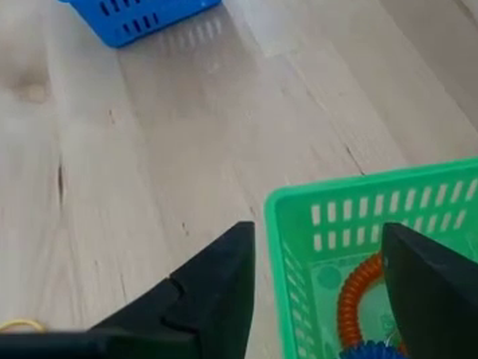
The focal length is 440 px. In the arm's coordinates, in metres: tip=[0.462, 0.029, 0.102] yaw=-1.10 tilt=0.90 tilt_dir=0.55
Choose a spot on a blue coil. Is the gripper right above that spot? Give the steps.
Blue coil: at (372, 355)
Going straight down, the gripper lands at: (327, 326)
Offset right in the image ≈ 0.018 m
Offset up in the image ≈ -0.016 m
Image right, in the arm's axes = (cos(yaw), sin(yaw)) = (cos(-1.10), sin(-1.10)) = (0.454, -0.891)
Image up, in the arm's axes = (-sin(yaw), cos(yaw)) = (0.891, 0.454)
Move = offset right × image right + offset up × image up = 0.018 × (0.454, -0.891) + (-0.016) × (0.891, 0.454) = (-0.006, -0.023) m
Goal = tip + move = (0.462, 0.029) + (-0.006, -0.023) = (0.456, 0.006) m
Length of the move = √((-0.006)² + (-0.023)²) = 0.024 m
Lined up (within 0.02 m)? 0.024 ≥ 0.02, so no
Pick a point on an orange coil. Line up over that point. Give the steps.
Orange coil: at (359, 291)
Going straight down, the gripper lands at: (327, 326)
Offset right in the image ≈ 0.016 m
Offset up in the image ≈ 0.014 m
Image right, in the arm's axes = (cos(yaw), sin(yaw)) = (cos(-1.10), sin(-1.10)) = (0.454, -0.891)
Image up, in the arm's axes = (-sin(yaw), cos(yaw)) = (0.891, 0.454)
Move = offset right × image right + offset up × image up = 0.016 × (0.454, -0.891) + 0.014 × (0.891, 0.454) = (0.020, -0.008) m
Goal = tip + move = (0.462, 0.029) + (0.020, -0.008) = (0.482, 0.021) m
Length of the move = √(0.020² + (-0.008)²) = 0.022 m
Lined up before the move (within 0.02 m)? 0.022 ≥ 0.02, so no
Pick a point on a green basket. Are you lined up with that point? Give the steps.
Green basket: at (419, 176)
Going straight down, the gripper lands at: (327, 326)
Offset right in the image ≈ 0.041 m
Offset up in the image ≈ 0.049 m
Image right, in the arm's axes = (cos(yaw), sin(yaw)) = (cos(-1.10), sin(-1.10)) = (0.454, -0.891)
Image up, in the arm's axes = (-sin(yaw), cos(yaw)) = (0.891, 0.454)
Move = offset right × image right + offset up × image up = 0.041 × (0.454, -0.891) + 0.049 × (0.891, 0.454) = (0.062, -0.014) m
Goal = tip + move = (0.462, 0.029) + (0.062, -0.014) = (0.524, 0.015) m
Length of the move = √(0.062² + (-0.014)²) = 0.064 m
Lined up (within 0.02 m)? 0.064 ≥ 0.02, so no
